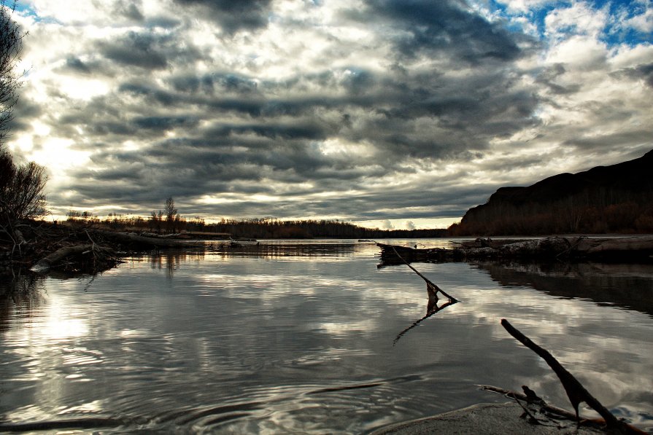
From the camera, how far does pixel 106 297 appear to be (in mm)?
7727

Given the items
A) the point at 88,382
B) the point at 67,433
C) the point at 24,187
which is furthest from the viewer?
the point at 24,187

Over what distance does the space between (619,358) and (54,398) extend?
4.90 meters

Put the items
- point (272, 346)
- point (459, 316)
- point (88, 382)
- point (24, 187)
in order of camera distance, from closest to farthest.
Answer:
point (88, 382)
point (272, 346)
point (459, 316)
point (24, 187)

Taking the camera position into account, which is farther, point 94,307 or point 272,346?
point 94,307

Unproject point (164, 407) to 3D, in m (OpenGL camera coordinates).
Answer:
(-1.07, -1.26, -2.70)

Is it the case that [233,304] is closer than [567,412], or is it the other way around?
[567,412]

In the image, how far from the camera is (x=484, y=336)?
486 cm

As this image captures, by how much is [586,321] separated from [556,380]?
297 centimetres

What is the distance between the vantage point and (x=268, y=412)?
2643 millimetres

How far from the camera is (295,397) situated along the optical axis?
2.88 m

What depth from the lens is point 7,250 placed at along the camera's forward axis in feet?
56.9

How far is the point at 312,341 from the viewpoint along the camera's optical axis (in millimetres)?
4570

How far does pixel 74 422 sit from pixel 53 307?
4.97 metres

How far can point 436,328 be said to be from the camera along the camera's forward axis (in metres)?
5.24

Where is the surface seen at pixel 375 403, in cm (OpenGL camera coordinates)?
(34, -128, -280)

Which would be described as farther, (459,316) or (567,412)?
(459,316)

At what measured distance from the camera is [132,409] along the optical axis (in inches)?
105

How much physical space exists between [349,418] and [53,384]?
7.62 ft

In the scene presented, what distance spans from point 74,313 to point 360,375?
483 centimetres

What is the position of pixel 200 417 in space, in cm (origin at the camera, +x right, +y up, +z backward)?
(-79, -125, -254)

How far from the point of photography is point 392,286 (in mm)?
10016

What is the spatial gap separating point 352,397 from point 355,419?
340 millimetres
